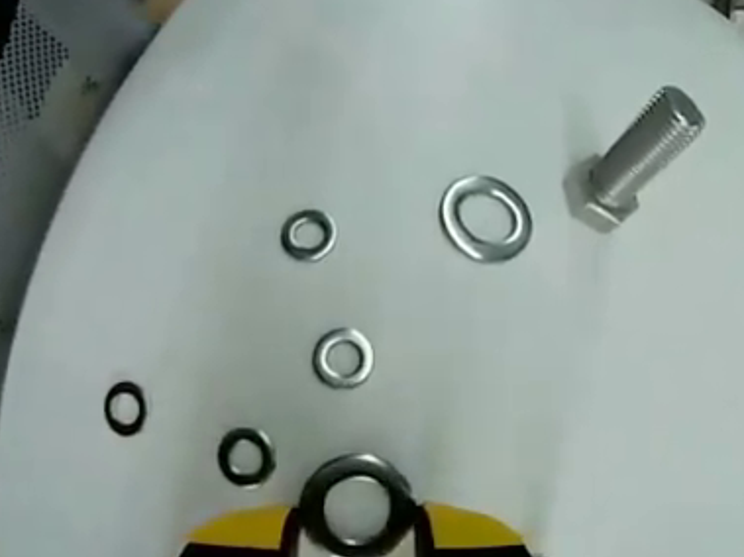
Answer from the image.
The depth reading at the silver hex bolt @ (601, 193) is 13 cm.
